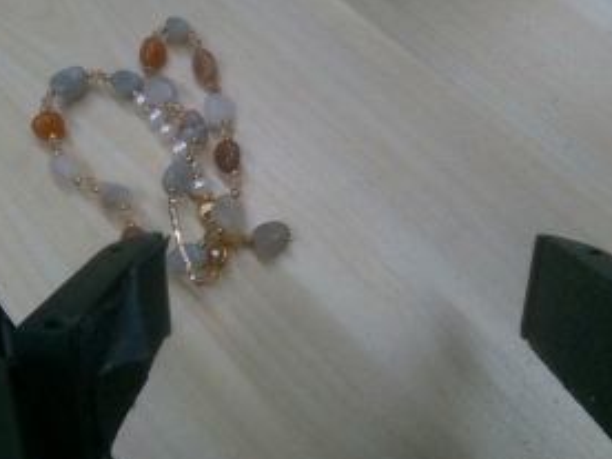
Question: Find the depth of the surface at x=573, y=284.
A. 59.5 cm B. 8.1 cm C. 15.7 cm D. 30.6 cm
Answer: B

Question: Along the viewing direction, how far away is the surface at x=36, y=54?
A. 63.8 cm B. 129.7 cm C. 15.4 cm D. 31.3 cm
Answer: C

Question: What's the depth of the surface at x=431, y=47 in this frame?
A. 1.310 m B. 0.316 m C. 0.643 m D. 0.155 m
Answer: D

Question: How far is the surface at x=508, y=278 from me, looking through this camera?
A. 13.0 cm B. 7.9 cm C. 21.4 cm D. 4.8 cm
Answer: A

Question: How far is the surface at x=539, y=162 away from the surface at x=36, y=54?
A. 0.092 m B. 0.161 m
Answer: B

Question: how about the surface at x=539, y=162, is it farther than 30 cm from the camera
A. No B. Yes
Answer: A

